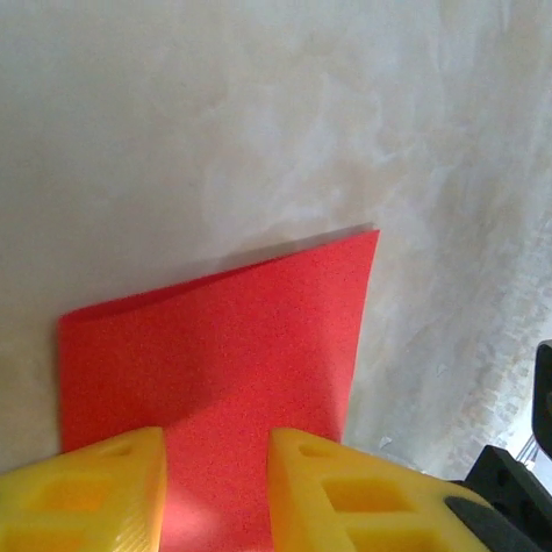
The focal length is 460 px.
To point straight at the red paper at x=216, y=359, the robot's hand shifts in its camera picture up.
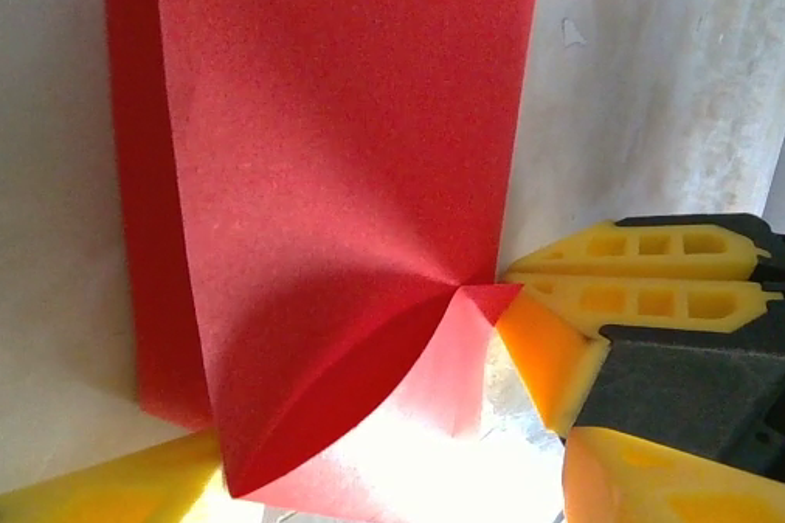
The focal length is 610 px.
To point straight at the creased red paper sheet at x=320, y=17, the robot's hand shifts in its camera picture up.
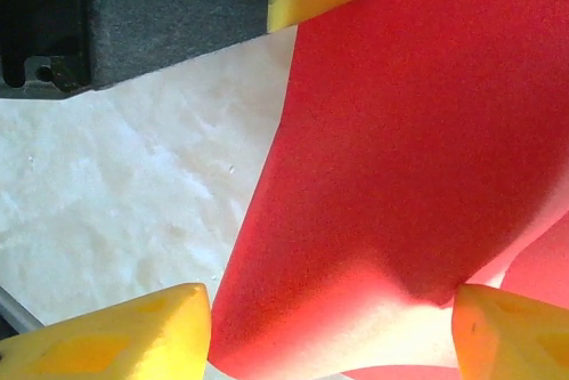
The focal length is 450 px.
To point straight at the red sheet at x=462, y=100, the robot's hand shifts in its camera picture up.
